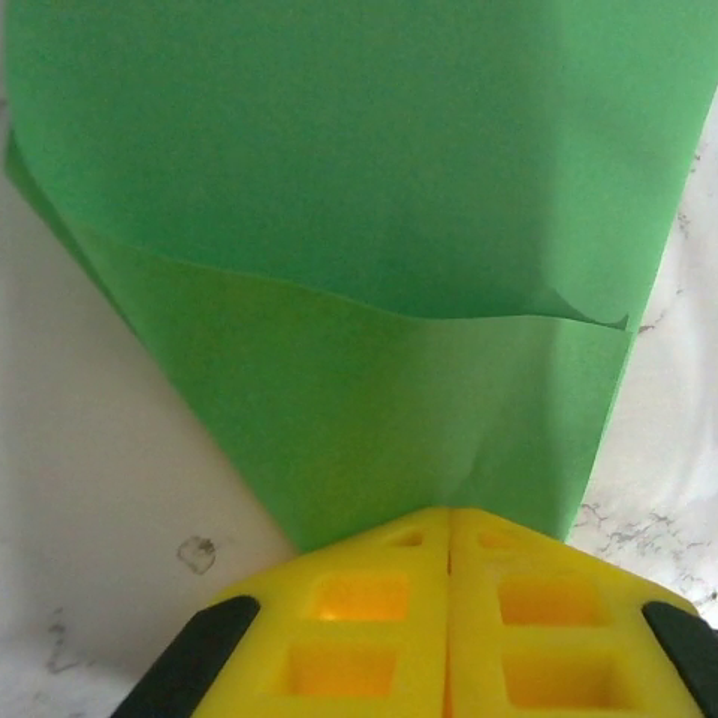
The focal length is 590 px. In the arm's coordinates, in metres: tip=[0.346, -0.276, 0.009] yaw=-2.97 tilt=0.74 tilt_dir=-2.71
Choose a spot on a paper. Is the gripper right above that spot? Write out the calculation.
Paper: pixel (374, 223)
Spot straight below the gripper: (449, 539)
Gap right in the image ≈ -0.013 m
Gap up in the image ≈ 0.051 m
Image right, in the arm's axes = (cos(yaw), sin(yaw)) = (cos(-2.97), sin(-2.97)) = (-0.985, -0.171)
Image up, in the arm's axes = (-sin(yaw), cos(yaw)) = (0.171, -0.985)
Move = gap right × image right + gap up × image up = -0.013 × (-0.985, -0.171) + 0.051 × (0.171, -0.985) = (0.022, -0.048) m
Goal = tip + move = (0.346, -0.276) + (0.022, -0.048) = (0.368, -0.324) m
Distance to move = √(0.022² + (-0.048)²) = 0.053 m
Lined up (within 0.02 m)? 0.053 ≥ 0.02, so no
